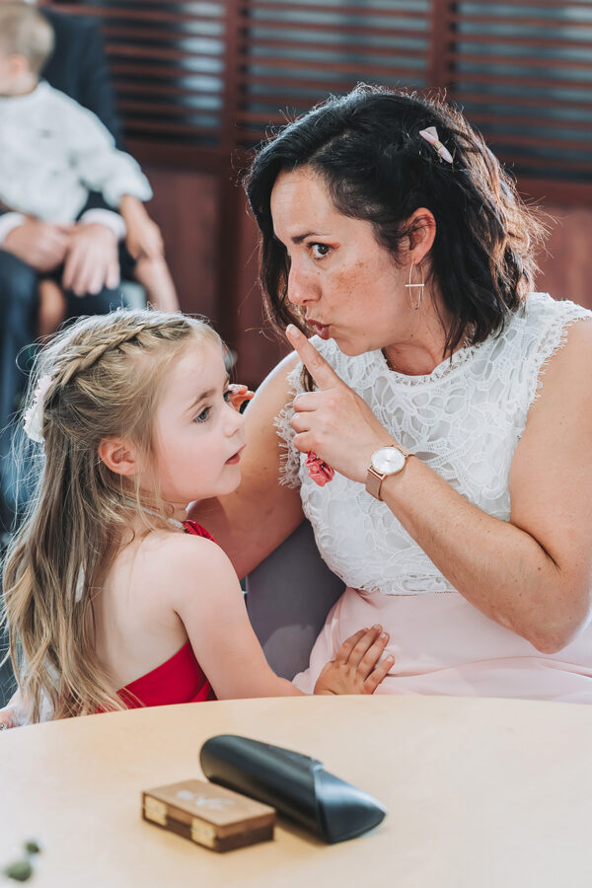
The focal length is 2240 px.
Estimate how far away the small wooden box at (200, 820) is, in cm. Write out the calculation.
Endpoints: (144, 791), (266, 841)
True size ≈ 11.1 cm
Size in the image = √((266 - 144)² + (841 - 791)²) = 132 px
Distance = focal length × true size / size in the image = 2240 × 11.1 / 132 = 188.4 cm
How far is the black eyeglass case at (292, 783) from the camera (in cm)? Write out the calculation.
Endpoints: (207, 740), (372, 829)
True size ≈ 16.0 cm
Size in the image = √((372 - 207)² + (829 - 740)²) = 187 px
Distance = focal length × true size / size in the image = 2240 × 16.0 / 187 = 191.7 cm
